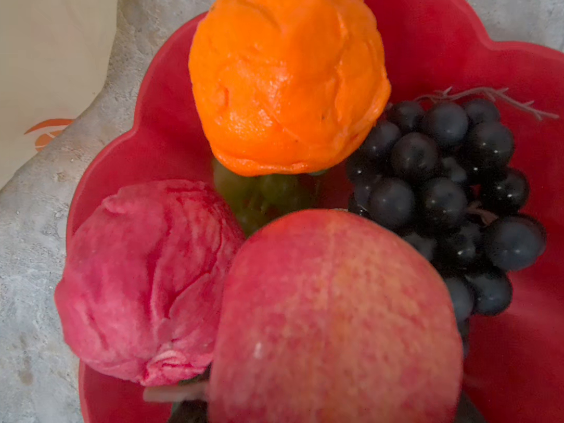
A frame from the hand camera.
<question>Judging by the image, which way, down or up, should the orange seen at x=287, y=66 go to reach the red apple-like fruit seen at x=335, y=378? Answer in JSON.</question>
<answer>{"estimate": "down"}</answer>
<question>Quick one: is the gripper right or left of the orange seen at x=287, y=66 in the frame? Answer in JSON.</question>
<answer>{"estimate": "right"}</answer>
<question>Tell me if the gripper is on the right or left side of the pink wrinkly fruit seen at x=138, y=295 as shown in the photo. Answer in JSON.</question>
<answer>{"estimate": "right"}</answer>
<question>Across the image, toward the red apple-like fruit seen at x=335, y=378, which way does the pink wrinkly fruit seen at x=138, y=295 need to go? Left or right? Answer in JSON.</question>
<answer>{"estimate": "right"}</answer>
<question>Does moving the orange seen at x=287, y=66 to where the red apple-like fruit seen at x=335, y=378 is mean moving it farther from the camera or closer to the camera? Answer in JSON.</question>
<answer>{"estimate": "closer"}</answer>
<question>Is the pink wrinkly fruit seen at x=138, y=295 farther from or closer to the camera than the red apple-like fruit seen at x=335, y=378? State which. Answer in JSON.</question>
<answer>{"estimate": "farther"}</answer>
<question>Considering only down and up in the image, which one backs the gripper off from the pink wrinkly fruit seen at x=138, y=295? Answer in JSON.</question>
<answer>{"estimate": "down"}</answer>
